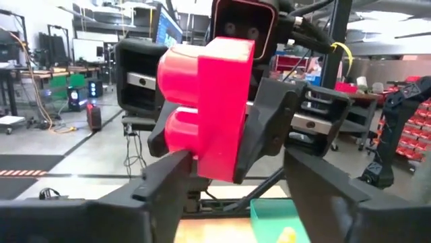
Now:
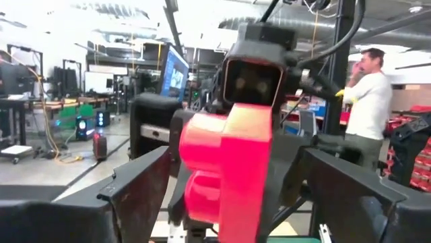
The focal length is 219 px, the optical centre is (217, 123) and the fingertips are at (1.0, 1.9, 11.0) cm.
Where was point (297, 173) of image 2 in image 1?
[284, 122]
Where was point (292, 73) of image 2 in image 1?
[284, 19]
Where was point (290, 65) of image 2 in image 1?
[283, 10]
